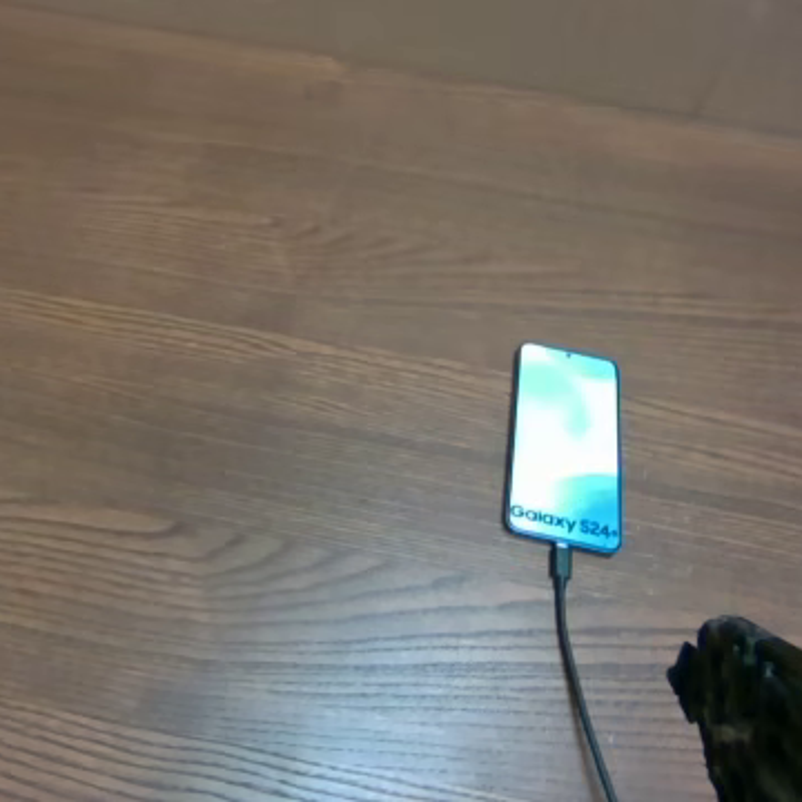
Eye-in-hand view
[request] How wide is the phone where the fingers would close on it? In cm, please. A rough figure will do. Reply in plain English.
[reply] The estimated width of the phone is 8 centimeters.
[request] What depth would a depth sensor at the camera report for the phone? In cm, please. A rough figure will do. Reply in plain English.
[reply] The distance from the camera to the phone is 48 centimeters.
